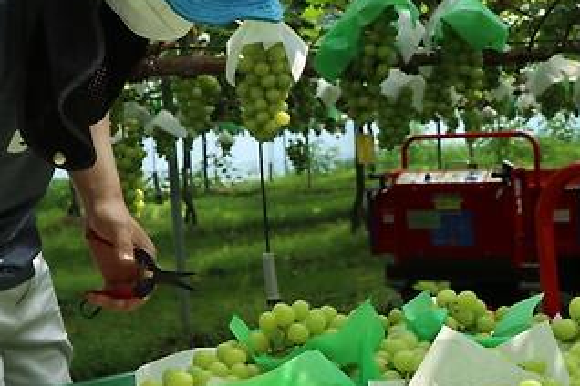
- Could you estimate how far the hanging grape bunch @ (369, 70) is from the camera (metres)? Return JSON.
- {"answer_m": 3.37}
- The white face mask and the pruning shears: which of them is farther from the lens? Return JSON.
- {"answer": "pruning shears"}
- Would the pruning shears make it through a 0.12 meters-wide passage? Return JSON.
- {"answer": true}
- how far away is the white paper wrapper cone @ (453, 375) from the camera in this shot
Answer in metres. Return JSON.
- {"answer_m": 1.65}
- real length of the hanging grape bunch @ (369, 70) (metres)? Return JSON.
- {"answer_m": 0.24}
